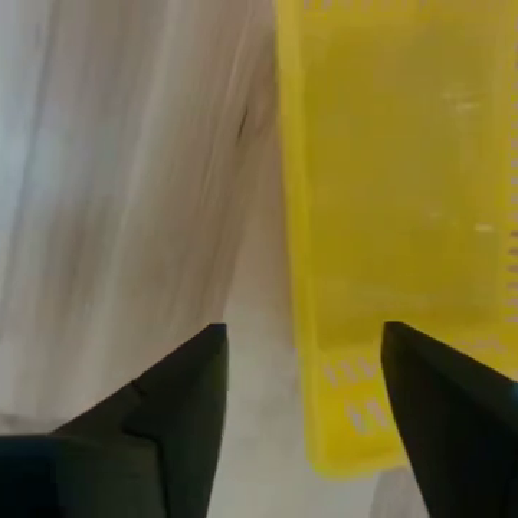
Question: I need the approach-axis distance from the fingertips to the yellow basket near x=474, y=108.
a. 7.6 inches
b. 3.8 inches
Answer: b

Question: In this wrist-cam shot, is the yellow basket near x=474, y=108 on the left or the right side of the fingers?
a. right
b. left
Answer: a

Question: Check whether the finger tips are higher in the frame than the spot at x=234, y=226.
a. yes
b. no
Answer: b

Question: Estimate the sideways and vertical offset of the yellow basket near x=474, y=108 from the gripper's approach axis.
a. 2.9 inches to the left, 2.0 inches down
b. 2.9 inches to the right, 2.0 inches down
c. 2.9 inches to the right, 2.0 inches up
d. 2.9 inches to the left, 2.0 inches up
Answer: c

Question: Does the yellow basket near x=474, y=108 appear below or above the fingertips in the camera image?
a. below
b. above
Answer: b

